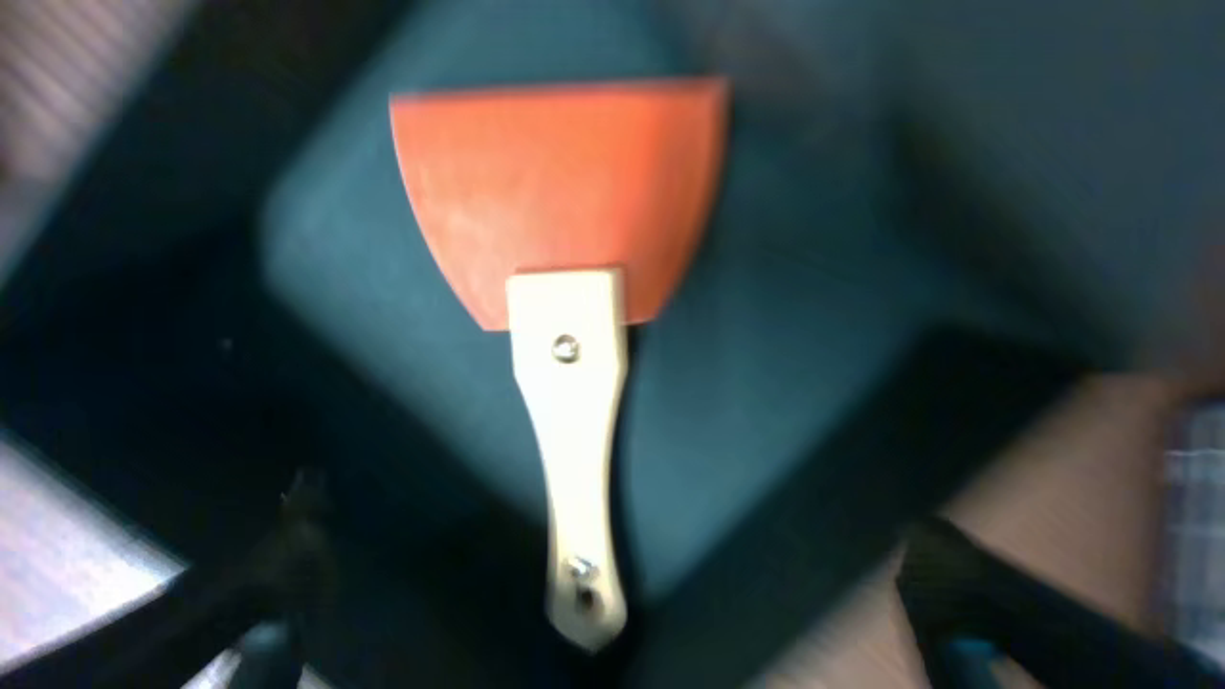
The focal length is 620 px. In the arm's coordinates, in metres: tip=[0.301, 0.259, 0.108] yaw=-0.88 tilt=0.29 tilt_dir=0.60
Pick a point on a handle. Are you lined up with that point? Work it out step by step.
Handle: pixel (567, 332)
Where the gripper would land: (599, 409)
Error right in the image ≈ -0.010 m
Error up in the image ≈ 0.024 m
Image right, in the arm's axes = (cos(yaw), sin(yaw)) = (cos(-0.88), sin(-0.88)) = (0.637, -0.771)
Image up, in the arm's axes = (-sin(yaw), cos(yaw)) = (0.771, 0.637)
Move = error right × image right + error up × image up = -0.010 × (0.637, -0.771) + 0.024 × (0.771, 0.637) = (0.012, 0.023) m
Target = tip + move = (0.301, 0.259) + (0.012, 0.023) = (0.313, 0.282) m
Length of the move = √(0.012² + 0.023²) = 0.026 m
Lined up (within 0.02 m)? 0.026 ≥ 0.02, so no
